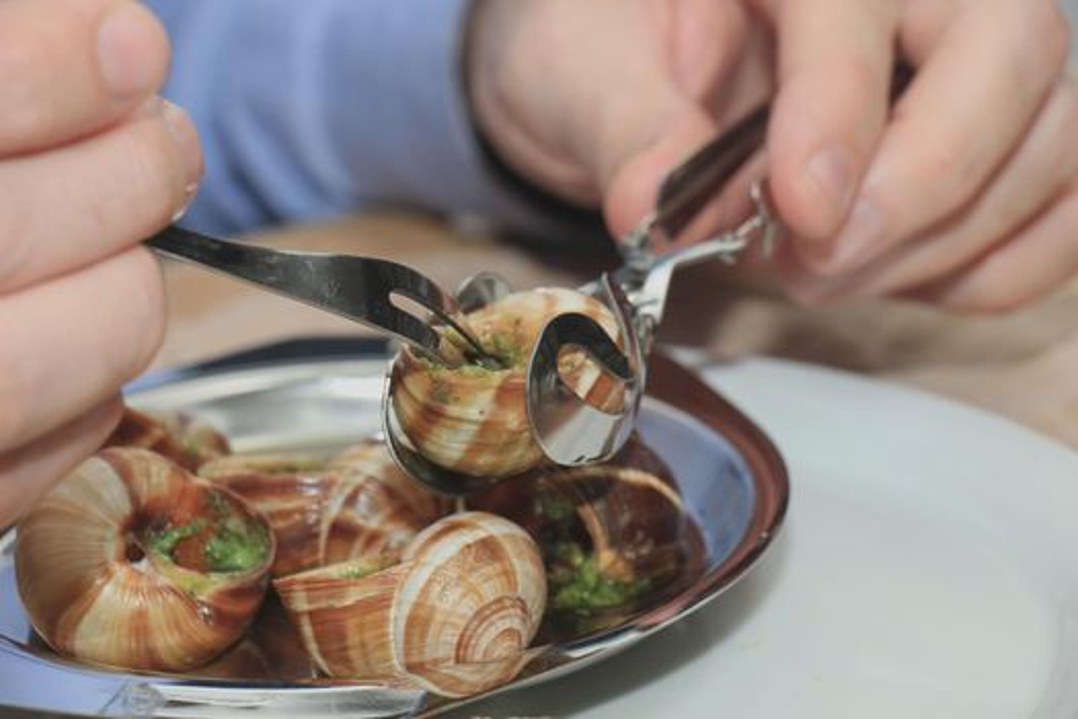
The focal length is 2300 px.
I need the width of the tong handle located at column 707, row 173. Report lengths in metres.
0.008 m
Report the longest visible dimension of the snail shell located at column 428, row 609. Report lengths in metres.
0.036 m
Figure out whether the tong handle located at column 707, row 173 or the snail fork is nearer the camera.
the snail fork
